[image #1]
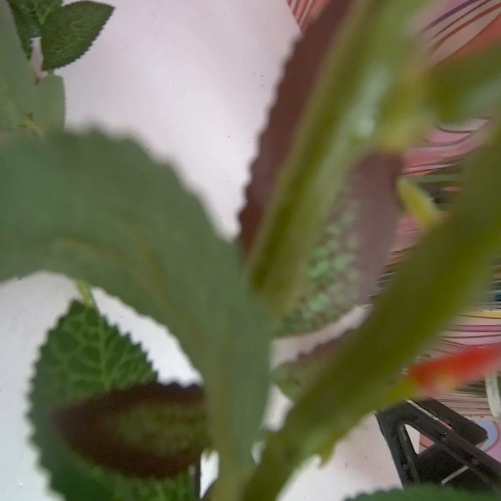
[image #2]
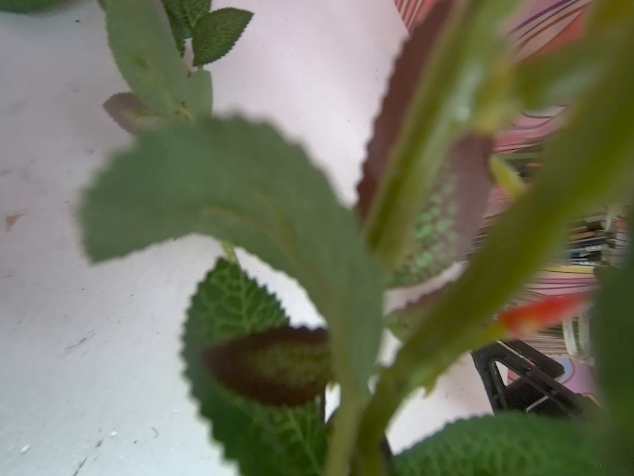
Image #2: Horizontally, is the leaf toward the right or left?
Left.

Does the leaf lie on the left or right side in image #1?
Left.

